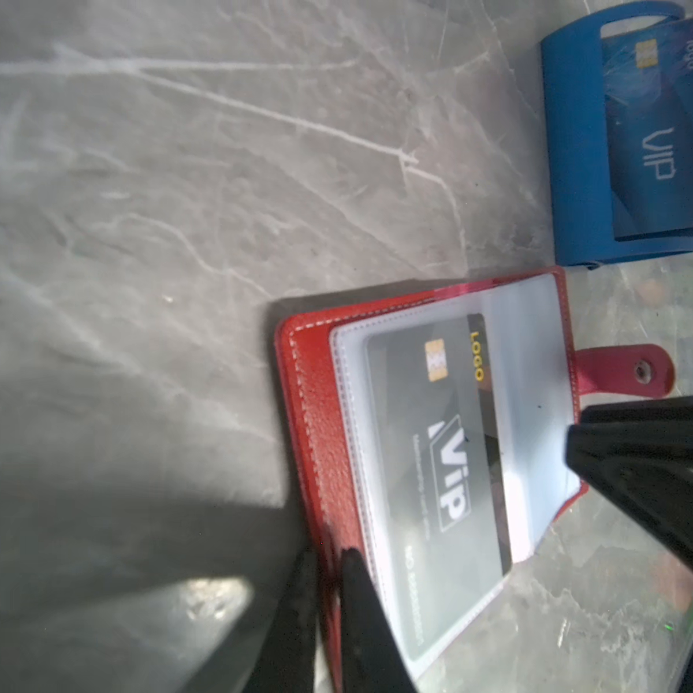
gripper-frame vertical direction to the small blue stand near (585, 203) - up
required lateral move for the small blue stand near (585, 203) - right
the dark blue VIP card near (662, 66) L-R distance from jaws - 0.154m to the right
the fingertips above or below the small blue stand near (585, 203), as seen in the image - below
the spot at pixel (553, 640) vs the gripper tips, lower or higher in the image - lower
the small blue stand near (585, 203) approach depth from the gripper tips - 0.133m
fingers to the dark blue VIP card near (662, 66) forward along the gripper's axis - 0.148m
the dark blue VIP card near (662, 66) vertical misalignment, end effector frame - 0.117m up
